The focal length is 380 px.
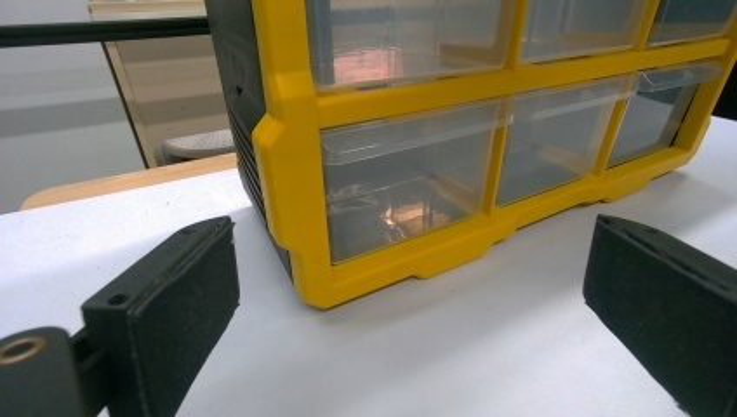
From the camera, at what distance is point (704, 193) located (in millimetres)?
329

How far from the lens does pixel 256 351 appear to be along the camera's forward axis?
196 millimetres

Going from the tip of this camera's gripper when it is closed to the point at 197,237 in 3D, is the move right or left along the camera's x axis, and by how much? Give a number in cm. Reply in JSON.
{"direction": "left", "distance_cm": 4.6}

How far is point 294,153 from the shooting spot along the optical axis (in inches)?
6.22

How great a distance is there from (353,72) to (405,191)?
7.8cm

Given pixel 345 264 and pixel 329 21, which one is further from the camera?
pixel 345 264

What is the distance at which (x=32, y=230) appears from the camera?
11.52 inches

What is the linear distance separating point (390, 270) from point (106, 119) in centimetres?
125.5

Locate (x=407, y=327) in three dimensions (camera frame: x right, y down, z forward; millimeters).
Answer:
(21, 66, 208)

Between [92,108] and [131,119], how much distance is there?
10.0 centimetres

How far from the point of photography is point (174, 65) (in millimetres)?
1191

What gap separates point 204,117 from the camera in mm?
1300

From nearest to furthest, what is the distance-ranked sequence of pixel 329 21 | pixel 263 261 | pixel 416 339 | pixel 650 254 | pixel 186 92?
pixel 650 254, pixel 329 21, pixel 416 339, pixel 263 261, pixel 186 92

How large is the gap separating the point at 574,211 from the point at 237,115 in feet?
0.874

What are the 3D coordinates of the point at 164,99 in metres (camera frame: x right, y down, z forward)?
(-0.664, -0.353, 1.216)

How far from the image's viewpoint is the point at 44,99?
1041 mm

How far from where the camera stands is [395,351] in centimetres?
19.5

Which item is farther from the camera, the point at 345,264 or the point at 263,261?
the point at 263,261

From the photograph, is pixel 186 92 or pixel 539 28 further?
pixel 186 92

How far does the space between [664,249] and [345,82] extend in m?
0.130

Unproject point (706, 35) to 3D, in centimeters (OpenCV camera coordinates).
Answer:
(26.6, -13.7, 29.6)

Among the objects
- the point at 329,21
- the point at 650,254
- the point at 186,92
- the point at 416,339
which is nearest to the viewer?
the point at 650,254

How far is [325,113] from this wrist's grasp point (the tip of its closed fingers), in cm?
7.3

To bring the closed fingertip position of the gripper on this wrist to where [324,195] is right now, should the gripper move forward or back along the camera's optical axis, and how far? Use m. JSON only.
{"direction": "forward", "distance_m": 0.062}

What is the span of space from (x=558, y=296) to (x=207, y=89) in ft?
4.327

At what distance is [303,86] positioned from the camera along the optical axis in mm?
149

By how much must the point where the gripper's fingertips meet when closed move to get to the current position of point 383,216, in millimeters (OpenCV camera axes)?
(-1, -3, 105)
